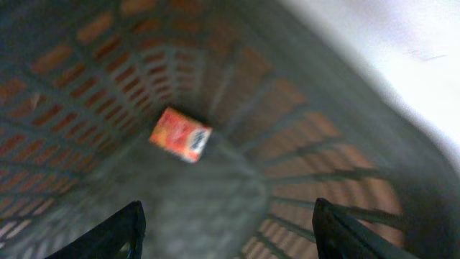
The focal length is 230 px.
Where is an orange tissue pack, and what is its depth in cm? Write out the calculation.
Position in the image: (180, 135)
Opposite edges: (157, 124), (204, 147)
Span in the image = sqrt((204 - 157)^2 + (147 - 124)^2) = 52 px
Real span: about 7.5 cm
Distance from the camera = focal length * real span / span in the image = 230 * 7.5 / 52 = 33.2 cm
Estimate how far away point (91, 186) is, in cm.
32.7
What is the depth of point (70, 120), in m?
0.212
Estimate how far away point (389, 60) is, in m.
0.389
